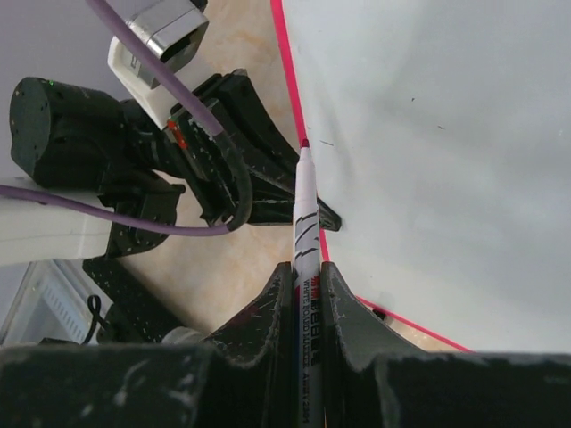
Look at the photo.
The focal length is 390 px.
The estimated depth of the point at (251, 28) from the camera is 46 centimeters.
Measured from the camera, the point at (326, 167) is 25 centimeters away.
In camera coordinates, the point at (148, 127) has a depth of 30 centimeters.
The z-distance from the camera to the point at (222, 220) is 30 centimeters.
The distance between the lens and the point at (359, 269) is 32 centimeters.
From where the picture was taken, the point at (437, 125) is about 18 centimeters away.
